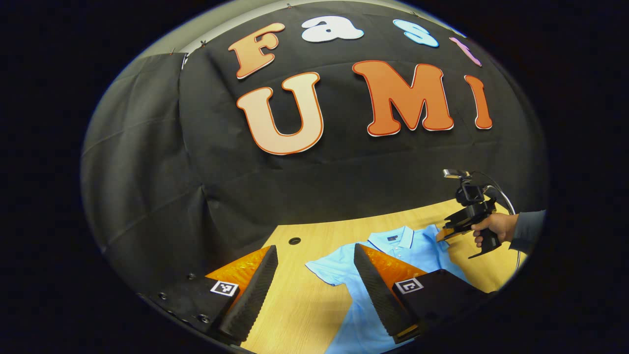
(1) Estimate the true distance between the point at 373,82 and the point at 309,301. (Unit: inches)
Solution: about 30.7 inches
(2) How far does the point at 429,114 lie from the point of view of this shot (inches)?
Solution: about 16.1 inches
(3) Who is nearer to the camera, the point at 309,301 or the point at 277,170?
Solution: the point at 309,301
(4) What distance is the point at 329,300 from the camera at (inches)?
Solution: about 12.2 inches
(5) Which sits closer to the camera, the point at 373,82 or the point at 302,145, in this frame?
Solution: the point at 373,82
